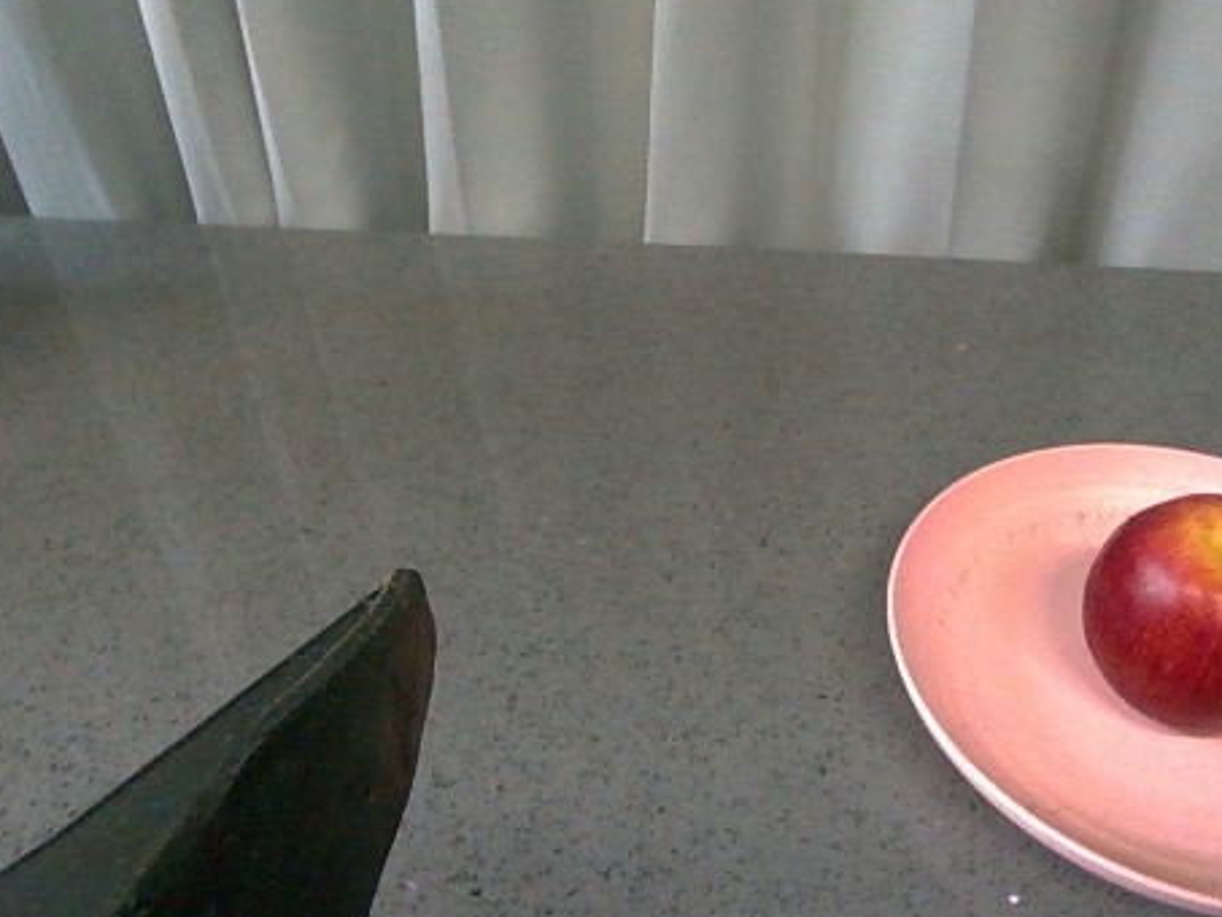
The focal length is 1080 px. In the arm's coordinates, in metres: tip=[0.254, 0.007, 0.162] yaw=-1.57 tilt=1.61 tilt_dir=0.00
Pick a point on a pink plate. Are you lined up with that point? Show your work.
Pink plate: at (1185, 821)
Where the gripper would land if lowered straight down: below the image
Error right in the image ~ 0.138 m
Error up in the image ~ 0.163 m
Image right, in the arm's axes = (cos(yaw), sin(yaw)) = (cos(-1.57), sin(-1.57)) = (0.001, -1.000)
Image up, in the arm's axes = (-sin(yaw), cos(yaw)) = (1.000, 0.001)
Move = error right * image right + error up * image up = 0.138 * (0.001, -1.000) + 0.163 * (1.000, 0.001) = (0.163, -0.138) m
New position = tip + move = (0.254, 0.007) + (0.163, -0.138) = (0.417, -0.131) m
Length of the move = sqrt(0.163**2 + (-0.138)**2) = 0.214 m
Lined up (within 0.02 m)? 0.214 >= 0.02, so no
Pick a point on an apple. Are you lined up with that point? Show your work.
Apple: at (1199, 589)
Where the gripper would land if lowered straight down: below the image
Error right in the image ~ 0.141 m
Error up in the image ~ 0.200 m
Image right, in the arm's axes = (cos(yaw), sin(yaw)) = (cos(-1.57), sin(-1.57)) = (0.001, -1.000)
Image up, in the arm's axes = (-sin(yaw), cos(yaw)) = (1.000, 0.001)
Move = error right * image right + error up * image up = 0.141 * (0.001, -1.000) + 0.200 * (1.000, 0.001) = (0.200, -0.141) m
New position = tip + move = (0.254, 0.007) + (0.200, -0.141) = (0.454, -0.134) m
Length of the move = sqrt(0.200**2 + (-0.141)**2) = 0.245 m
Lined up (within 0.02 m)? 0.245 >= 0.02, so no
